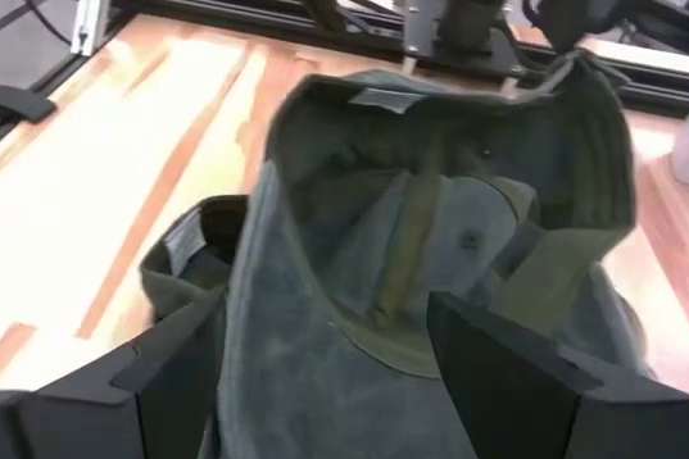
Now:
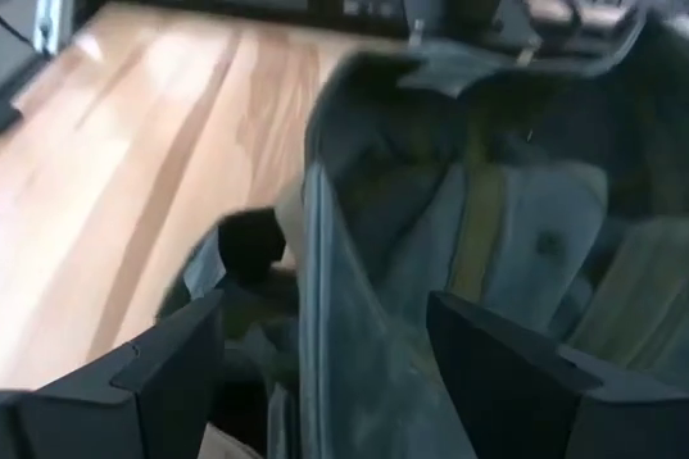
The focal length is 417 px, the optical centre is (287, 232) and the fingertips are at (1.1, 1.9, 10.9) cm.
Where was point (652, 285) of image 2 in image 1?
[545, 279]
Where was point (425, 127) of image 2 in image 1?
[388, 138]
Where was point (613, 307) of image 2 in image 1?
[512, 295]
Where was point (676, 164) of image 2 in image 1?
[594, 186]
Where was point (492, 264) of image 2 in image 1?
[421, 254]
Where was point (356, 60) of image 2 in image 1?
[308, 81]
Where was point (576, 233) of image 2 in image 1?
[493, 234]
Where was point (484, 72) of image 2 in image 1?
[419, 97]
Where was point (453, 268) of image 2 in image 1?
[389, 255]
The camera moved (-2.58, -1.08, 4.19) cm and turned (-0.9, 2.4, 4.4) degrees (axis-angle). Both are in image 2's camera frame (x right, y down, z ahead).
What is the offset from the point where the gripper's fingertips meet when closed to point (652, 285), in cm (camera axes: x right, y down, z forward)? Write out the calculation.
Same point in image 1: (545, 279)
Lens distortion: small
Without the rotation = (545, 279) rotated by (0.9, -2.4, -4.4) degrees = (524, 253)
Disparity in x = 524 - 652 = -128 px
Pixels from centre = 524 - 287 = 237 px
Depth = (focal length * move right - pixels from centre * move ahead) / disparity = (417 * (-2.58) - 237 * 4.19) / (-128) = (-1075.86 - 993.03) / (-128) = -2068.89 / (-128) = 16.2 cm
Right of the camera ~ 14.4 cm
Down from the camera ~ 2.1 cm
Offset = (right, down, depth) - fingertips = (14.4, 2.1, 16.2) - (1.1, 1.9, 10.9) = (13.3, 0.2, 5.3) cm
If I closed now, would that point be between the fingertips? no
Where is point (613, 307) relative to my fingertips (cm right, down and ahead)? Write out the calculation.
Same point in image 1: (512, 295)
Lens distortion: small
Without the rotation = (512, 295) rotated by (0.9, -2.4, -4.4) degrees = (493, 271)
Disparity in x = 493 - 613 = -120 px
Pixels from centre = 493 - 287 = 206 px
Depth = (focal length * move right - pixels from centre * move ahead) / disparity = (417 * (-2.58) - 206 * 4.19) / (-120) = (-1075.86 - 863.14) / (-120) = -1939 / (-120) = 16.2 cm
Right of the camera ~ 12.9 cm
Down from the camera ~ 2.9 cm
Offset = (right, down, depth) - fingertips = (12.9, 2.9, 16.2) - (1.1, 1.9, 10.9) = (11.8, 1.0, 5.3) cm
If I closed now, would that point be between the fingertips? no
